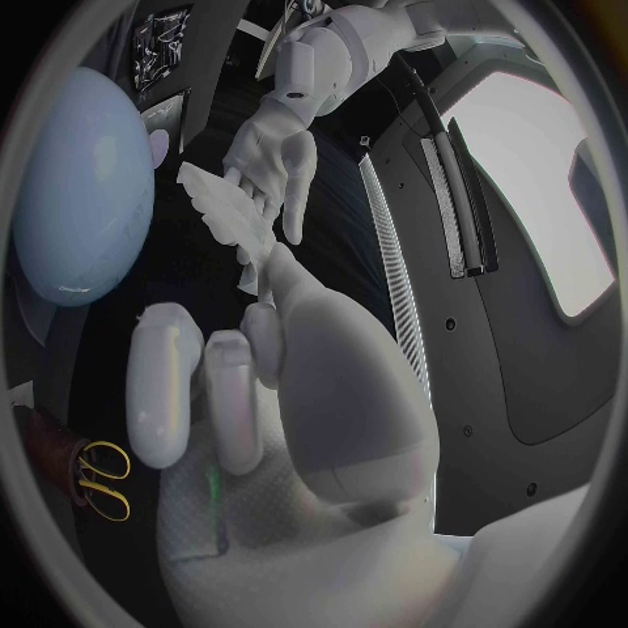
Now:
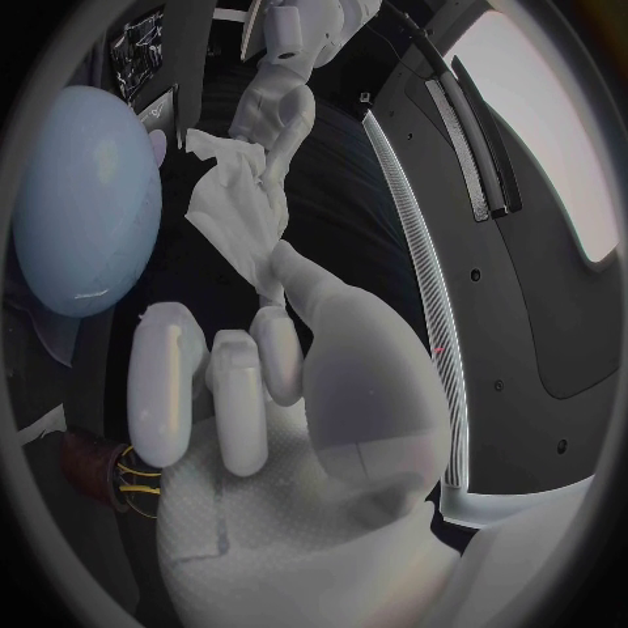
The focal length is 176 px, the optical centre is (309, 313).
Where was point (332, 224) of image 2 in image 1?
[317, 258]
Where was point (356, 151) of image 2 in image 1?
[349, 190]
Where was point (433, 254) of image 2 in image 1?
[411, 300]
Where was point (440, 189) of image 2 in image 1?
[424, 238]
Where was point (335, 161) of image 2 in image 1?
[328, 197]
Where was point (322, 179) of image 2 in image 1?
[313, 212]
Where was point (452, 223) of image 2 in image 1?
[432, 272]
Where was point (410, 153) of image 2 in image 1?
[399, 201]
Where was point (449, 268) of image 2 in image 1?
[425, 315]
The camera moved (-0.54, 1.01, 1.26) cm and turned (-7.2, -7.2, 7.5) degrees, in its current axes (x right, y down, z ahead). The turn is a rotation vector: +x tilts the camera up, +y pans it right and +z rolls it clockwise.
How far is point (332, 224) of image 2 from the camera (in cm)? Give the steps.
Same point in image 1: (317, 258)
Lens distortion: too large to triangulate
Depth by eye ≈ 103.7 cm
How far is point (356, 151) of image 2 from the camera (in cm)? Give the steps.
Same point in image 1: (349, 190)
Lens distortion: too large to triangulate
Depth by eye ≈ 154.7 cm
